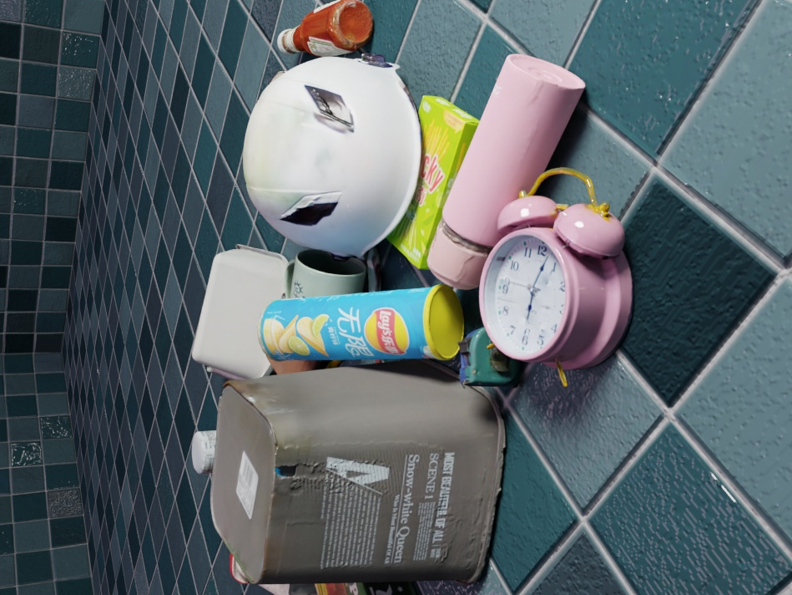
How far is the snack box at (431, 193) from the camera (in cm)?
77.4
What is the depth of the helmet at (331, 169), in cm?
84.7
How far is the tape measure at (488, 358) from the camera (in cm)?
66.1
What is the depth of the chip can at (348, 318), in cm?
77.8
